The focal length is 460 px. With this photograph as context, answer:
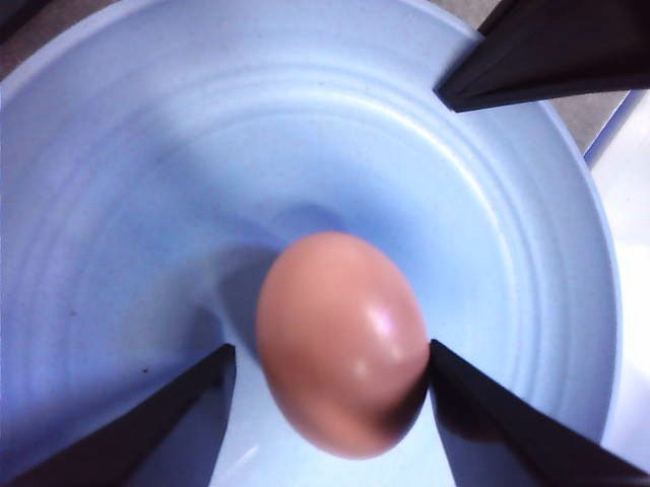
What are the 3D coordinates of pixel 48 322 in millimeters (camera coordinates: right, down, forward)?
(-73, 20, 117)

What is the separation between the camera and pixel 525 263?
0.570 ft

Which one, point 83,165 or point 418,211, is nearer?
point 83,165

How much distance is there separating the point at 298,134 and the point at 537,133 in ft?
0.28

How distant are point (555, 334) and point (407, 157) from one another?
0.09 meters

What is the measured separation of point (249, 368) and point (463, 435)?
70 mm

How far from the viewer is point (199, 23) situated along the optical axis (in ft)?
0.40

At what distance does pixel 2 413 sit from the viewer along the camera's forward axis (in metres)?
0.11

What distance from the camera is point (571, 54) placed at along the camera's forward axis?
119 millimetres

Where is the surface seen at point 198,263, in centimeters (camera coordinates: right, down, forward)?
(-4.3, 0.6, 14.1)

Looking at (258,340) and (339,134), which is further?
(339,134)

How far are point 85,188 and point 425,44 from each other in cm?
10.7

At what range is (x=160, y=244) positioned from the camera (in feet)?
0.44

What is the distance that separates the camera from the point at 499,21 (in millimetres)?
133

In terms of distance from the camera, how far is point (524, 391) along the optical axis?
6.83 inches

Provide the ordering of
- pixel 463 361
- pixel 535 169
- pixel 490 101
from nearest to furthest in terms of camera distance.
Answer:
1. pixel 463 361
2. pixel 490 101
3. pixel 535 169

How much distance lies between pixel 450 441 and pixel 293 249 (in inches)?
2.40

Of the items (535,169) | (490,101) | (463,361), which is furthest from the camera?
(535,169)

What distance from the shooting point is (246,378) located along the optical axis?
0.467 feet

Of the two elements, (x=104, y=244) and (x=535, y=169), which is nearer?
(x=104, y=244)

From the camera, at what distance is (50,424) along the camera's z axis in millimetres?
115

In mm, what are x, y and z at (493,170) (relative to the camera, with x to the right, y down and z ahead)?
(56, -26, 168)

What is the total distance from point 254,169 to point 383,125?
0.05 m
